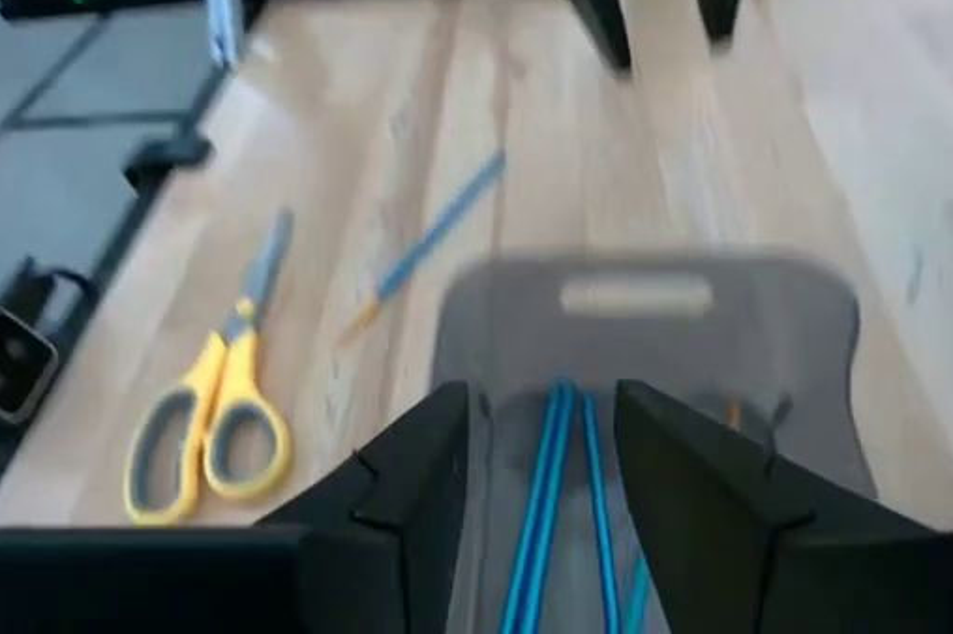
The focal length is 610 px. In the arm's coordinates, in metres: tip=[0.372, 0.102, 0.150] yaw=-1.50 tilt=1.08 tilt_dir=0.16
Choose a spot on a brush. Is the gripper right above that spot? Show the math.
Brush: at (535, 509)
Going straight down, the gripper lands at: (575, 616)
Gap right in the picture ~ -0.012 m
Gap up in the picture ~ 0.039 m
Picture right, in the arm's axes = (cos(yaw), sin(yaw)) = (cos(-1.50), sin(-1.50)) = (0.071, -0.997)
Picture up, in the arm's axes = (-sin(yaw), cos(yaw)) = (0.997, 0.071)
Move = gap right * picture right + gap up * picture up = -0.012 * (0.071, -0.997) + 0.039 * (0.997, 0.071) = (0.038, 0.015) m
Target = tip + move = (0.372, 0.102) + (0.038, 0.015) = (0.410, 0.117) m
Distance to move = sqrt(0.038**2 + 0.015**2) = 0.041 m
Lined up (within 0.02 m)? 0.041 >= 0.02, so no
